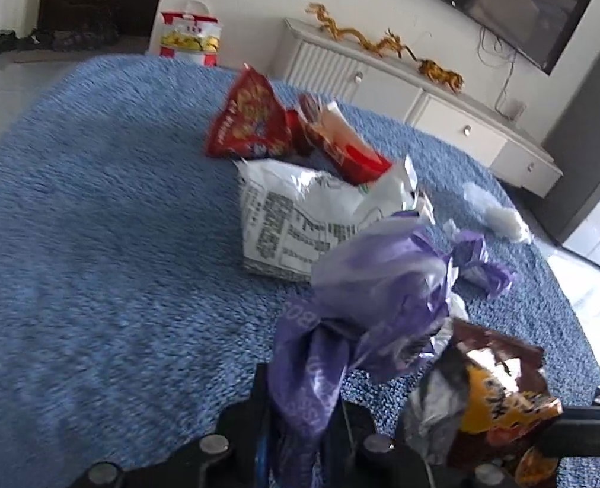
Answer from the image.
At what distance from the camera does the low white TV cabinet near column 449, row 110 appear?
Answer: Approx. 150.3 centimetres
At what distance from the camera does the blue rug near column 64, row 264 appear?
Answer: Approx. 16.2 centimetres
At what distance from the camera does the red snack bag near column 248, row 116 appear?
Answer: Approx. 27.5 centimetres
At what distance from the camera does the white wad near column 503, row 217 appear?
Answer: Approx. 35.4 centimetres
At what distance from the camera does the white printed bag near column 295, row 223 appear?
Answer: Approx. 20.3 centimetres
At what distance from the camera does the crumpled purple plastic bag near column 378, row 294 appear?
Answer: Approx. 9.8 centimetres
